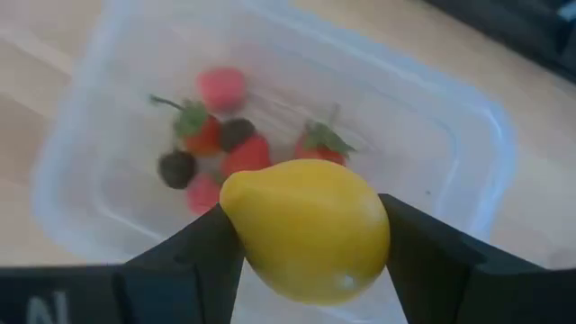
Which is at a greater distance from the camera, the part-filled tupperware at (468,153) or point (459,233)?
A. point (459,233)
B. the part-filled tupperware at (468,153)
B

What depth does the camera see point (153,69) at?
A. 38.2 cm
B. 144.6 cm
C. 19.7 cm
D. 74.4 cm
C

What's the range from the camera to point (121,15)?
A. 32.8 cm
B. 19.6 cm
B

